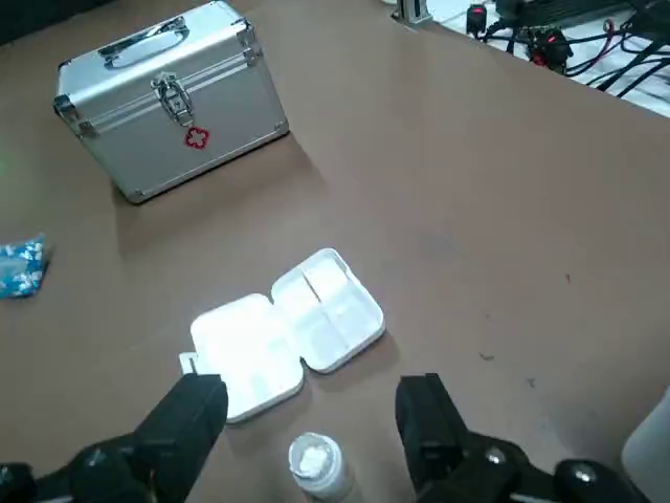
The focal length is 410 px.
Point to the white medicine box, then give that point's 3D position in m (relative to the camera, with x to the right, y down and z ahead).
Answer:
(286, 334), at (-0.045, 0.069, 0.354)

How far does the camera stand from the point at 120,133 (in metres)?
0.491

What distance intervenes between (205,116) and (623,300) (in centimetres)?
49.6

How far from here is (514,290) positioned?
34.7cm

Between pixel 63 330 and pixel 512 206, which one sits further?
pixel 63 330

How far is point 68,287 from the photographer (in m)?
0.485

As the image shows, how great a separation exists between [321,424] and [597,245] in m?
0.283

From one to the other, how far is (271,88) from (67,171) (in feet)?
1.348

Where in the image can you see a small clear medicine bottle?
[316,464]

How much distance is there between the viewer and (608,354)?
295 mm

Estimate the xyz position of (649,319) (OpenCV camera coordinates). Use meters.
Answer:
(0.236, 0.048, 0.305)

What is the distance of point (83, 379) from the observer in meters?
0.390

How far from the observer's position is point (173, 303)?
428mm

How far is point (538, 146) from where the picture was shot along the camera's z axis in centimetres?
45.7

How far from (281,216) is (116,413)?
0.258 meters

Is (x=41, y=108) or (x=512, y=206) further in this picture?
(x=41, y=108)

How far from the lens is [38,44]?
1.314 metres

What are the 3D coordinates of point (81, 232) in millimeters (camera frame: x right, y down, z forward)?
(-356, -33, 556)

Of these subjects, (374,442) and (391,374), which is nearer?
(374,442)
